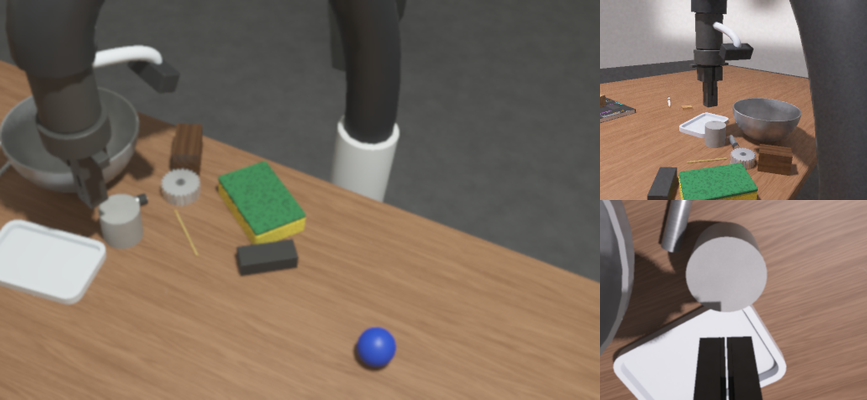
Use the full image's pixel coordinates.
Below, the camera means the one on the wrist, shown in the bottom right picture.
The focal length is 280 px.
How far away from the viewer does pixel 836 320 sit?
0.24m

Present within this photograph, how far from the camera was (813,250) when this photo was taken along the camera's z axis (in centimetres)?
21.3

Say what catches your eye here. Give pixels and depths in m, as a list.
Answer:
- tray [675,357]: 0.249 m
- battery [678,214]: 0.185 m
- cylinder [726,268]: 0.168 m

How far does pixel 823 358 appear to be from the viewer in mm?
257

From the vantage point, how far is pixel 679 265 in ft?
0.71

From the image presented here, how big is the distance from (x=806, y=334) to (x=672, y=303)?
0.12 meters

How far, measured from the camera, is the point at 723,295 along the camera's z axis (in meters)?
0.18

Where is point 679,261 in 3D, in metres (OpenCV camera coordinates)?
(-0.041, -0.030, 0.214)

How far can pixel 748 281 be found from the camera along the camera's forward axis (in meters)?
0.17

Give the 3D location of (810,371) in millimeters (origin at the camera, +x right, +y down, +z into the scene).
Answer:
(68, 64, 263)

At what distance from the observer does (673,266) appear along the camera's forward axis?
0.708 ft

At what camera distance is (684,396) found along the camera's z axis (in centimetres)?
26.9
